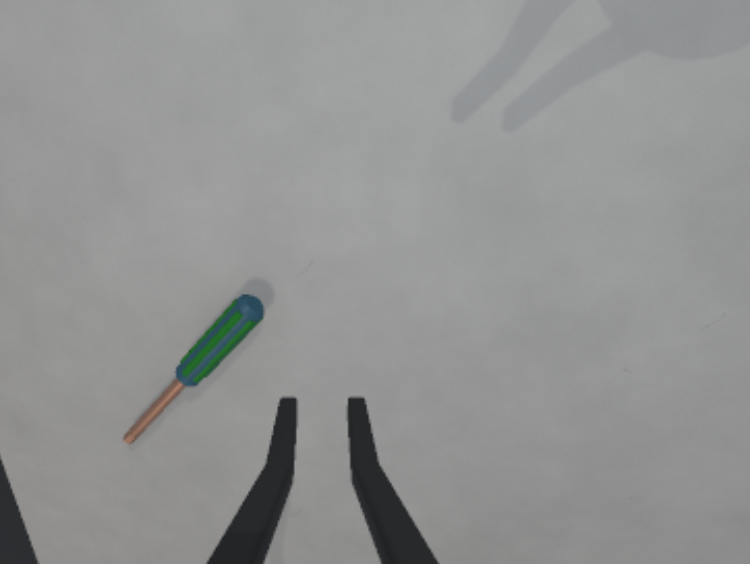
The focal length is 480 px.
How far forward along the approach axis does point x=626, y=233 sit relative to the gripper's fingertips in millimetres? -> 83
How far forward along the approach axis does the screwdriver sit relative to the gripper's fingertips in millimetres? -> 103
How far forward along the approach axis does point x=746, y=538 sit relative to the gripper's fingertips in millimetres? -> 65
